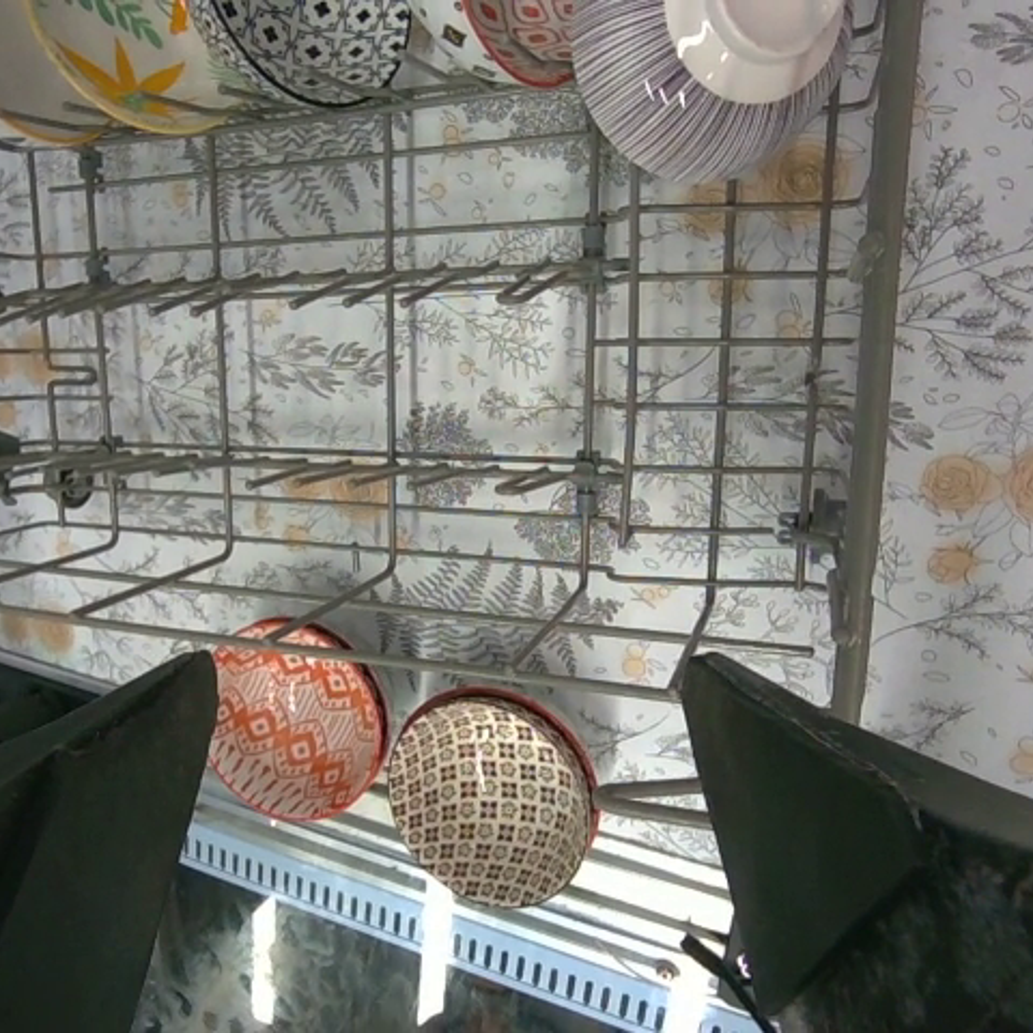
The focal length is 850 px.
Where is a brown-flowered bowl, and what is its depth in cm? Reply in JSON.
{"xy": [489, 775], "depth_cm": 43.9}
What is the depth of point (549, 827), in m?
0.43
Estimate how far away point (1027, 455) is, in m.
0.39
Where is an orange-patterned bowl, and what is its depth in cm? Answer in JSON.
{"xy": [298, 747], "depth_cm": 53.0}
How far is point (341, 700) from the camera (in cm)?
52.5
